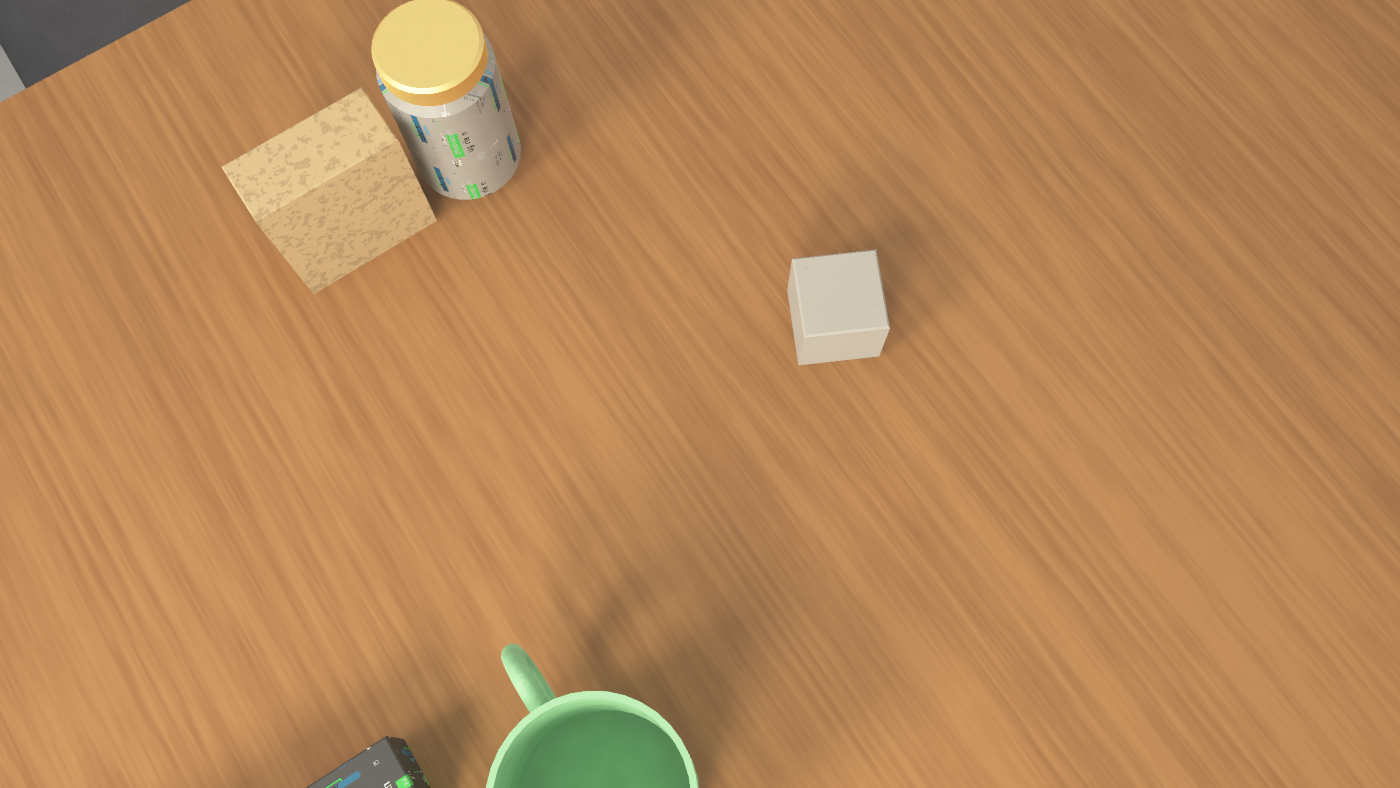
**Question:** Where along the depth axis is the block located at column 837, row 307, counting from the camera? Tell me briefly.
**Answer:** Looks like 62.4 centimetres.

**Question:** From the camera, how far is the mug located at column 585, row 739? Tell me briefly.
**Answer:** Close to 59.8 centimetres.

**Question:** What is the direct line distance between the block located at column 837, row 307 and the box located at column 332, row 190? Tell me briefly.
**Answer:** The distance is about 26.1 centimetres.

